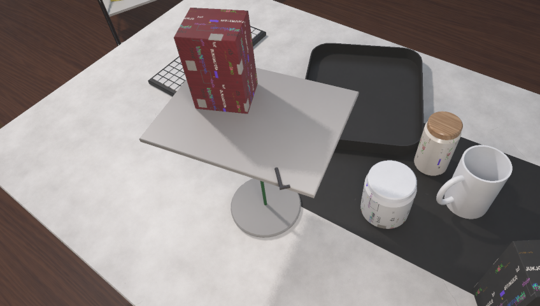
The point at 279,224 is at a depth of 0.74 m.
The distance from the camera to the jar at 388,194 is 0.66 m.
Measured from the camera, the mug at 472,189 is 0.67 m away.
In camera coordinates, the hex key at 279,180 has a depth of 0.50 m.
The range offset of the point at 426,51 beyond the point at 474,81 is 1.08 m.
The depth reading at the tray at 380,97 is 0.92 m.
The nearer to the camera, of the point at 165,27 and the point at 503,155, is the point at 503,155.
